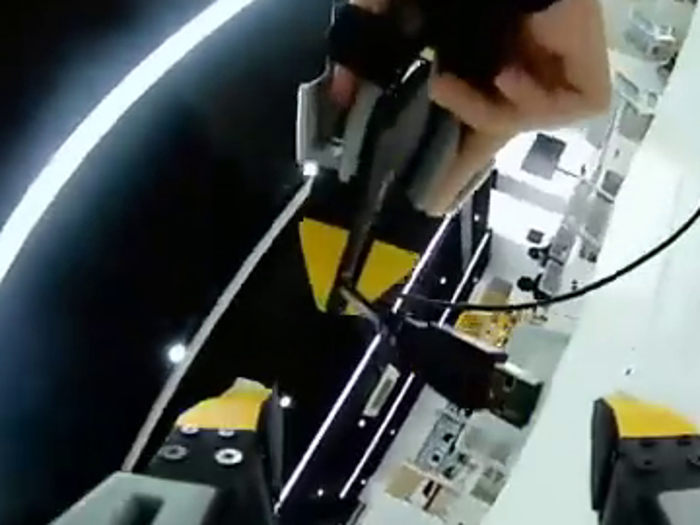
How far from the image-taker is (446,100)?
0.127m

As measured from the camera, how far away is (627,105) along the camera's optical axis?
2624 millimetres

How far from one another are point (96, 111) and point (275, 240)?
1753mm

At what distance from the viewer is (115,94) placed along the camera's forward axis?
4.575 ft

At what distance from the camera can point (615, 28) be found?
3539 millimetres

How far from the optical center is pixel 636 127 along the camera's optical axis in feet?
8.561

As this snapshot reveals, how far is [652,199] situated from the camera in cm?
53.7

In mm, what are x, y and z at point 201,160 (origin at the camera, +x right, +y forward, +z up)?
(-955, 2408, 600)

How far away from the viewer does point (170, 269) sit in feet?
8.376

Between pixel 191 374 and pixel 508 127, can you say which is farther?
pixel 191 374

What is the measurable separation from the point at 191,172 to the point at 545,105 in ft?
8.373

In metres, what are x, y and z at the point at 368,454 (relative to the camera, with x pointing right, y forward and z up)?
(0.136, 4.810, -2.434)

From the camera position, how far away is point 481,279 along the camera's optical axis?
5.125m

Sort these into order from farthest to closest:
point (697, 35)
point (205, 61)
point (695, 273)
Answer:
point (205, 61) > point (697, 35) > point (695, 273)

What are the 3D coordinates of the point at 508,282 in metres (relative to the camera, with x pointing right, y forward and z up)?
(1.988, 4.927, -0.293)

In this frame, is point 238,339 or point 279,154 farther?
point 238,339

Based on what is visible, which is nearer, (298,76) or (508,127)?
(508,127)

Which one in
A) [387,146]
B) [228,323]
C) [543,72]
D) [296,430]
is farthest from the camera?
[296,430]

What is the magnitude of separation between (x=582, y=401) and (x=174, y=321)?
2751mm

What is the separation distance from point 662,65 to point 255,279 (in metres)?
4.561

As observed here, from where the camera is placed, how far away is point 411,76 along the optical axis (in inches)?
5.25

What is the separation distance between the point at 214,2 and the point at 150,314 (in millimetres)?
1941

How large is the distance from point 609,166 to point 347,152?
3.031 metres
